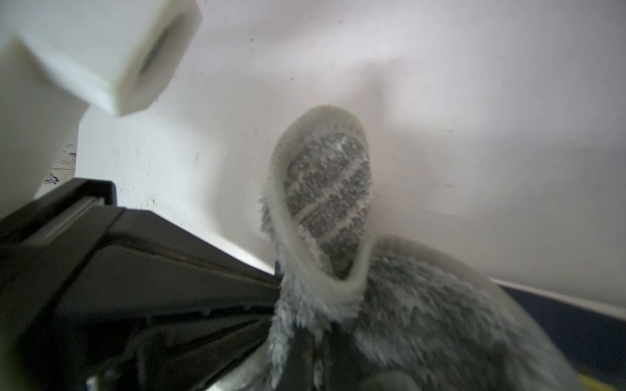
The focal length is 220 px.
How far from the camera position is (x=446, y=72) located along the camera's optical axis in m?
0.075

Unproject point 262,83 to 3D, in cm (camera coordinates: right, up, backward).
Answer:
(-2.7, 5.6, -11.9)

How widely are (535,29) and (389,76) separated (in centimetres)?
4.1

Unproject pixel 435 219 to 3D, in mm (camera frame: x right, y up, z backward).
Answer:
(44, -8, -78)

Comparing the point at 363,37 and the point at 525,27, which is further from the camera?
the point at 363,37

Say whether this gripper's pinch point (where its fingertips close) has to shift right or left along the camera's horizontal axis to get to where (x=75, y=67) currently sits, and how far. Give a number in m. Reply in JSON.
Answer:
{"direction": "left", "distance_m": 0.056}

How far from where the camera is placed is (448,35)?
7.5 centimetres

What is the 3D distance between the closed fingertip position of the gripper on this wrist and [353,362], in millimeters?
33

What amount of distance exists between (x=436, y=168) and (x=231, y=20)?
0.456 feet

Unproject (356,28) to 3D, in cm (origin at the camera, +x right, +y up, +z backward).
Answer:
(1.8, 6.4, -9.1)

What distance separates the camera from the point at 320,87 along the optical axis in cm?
9.9

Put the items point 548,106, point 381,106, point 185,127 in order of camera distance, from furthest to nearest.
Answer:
point 185,127 > point 381,106 > point 548,106

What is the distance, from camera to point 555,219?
6.3 centimetres

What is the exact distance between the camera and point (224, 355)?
86 mm

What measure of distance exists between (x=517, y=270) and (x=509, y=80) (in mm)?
54

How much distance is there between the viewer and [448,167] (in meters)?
0.075

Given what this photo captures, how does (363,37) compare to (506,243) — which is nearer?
(506,243)

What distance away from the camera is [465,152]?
0.239 ft

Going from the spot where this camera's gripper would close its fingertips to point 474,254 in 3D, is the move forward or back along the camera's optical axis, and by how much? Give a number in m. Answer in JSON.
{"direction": "back", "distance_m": 0.023}

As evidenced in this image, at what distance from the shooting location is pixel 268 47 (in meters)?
0.117

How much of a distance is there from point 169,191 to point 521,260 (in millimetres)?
204

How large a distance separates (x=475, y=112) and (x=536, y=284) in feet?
0.171

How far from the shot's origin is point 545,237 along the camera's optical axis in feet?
0.209

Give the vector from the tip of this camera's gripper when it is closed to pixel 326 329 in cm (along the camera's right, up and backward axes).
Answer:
(0.4, 1.0, 2.4)

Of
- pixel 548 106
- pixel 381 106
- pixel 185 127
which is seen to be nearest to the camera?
pixel 548 106

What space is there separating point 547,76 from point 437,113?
0.093 ft

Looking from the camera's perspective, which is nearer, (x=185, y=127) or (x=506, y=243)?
(x=506, y=243)
